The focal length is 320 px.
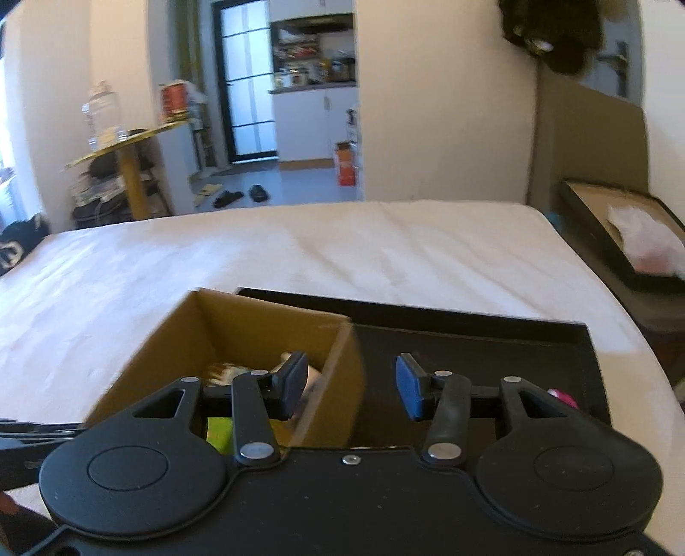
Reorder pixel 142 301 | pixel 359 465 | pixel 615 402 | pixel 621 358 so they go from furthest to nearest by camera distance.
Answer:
1. pixel 142 301
2. pixel 621 358
3. pixel 615 402
4. pixel 359 465

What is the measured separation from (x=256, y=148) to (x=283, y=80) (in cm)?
84.7

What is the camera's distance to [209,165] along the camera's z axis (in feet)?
9.215

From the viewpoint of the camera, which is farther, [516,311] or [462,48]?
[462,48]

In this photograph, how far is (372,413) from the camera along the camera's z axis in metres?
0.254

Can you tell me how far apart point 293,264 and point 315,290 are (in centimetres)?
8.1

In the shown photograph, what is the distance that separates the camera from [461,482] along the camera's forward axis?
47 mm

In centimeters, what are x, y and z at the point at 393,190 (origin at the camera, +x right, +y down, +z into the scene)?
(20.4, -44.7, 152.5)

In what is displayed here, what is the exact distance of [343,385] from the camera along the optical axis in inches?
7.84

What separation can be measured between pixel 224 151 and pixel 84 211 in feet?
6.483

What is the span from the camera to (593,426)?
0.054 meters

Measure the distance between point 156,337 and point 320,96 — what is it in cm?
249.6

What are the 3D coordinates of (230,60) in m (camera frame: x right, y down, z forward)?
(-1.172, -2.136, 2.381)

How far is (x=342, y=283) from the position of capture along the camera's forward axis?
428 mm

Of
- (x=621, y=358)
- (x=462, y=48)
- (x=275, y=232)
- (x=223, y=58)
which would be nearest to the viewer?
(x=621, y=358)

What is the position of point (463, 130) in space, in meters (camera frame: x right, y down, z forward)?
(0.523, -0.711, 1.318)

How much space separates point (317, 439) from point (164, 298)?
1.205 feet

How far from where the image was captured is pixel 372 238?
527mm

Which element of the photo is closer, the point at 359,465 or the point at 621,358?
the point at 359,465

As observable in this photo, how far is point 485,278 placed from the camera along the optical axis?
0.414m

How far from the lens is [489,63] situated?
1110 mm

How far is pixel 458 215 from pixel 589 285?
28.7cm
